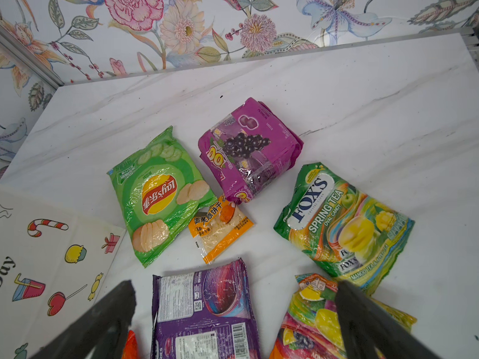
Q: If the purple packet seen at (204, 329) and the green packet seen at (163, 190) were slid sideways until both sat on one line of sight from the camera, which would block the view of the other, the green packet seen at (163, 190) or the purple packet seen at (204, 329)?
a) the purple packet b) the green packet
A: a)
Q: If the camera faces along -z, as in OpenGL, which would have the smaller z coordinate, the green packet seen at (163, 190) or the purple packet seen at (204, 329)?
a) the purple packet b) the green packet
A: b)
